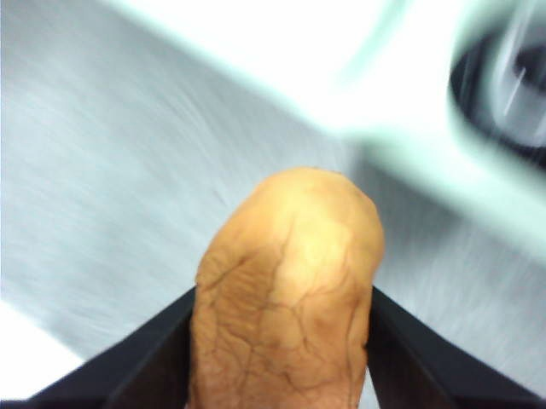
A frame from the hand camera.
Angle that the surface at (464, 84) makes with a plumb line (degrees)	31°
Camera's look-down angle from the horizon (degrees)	74°
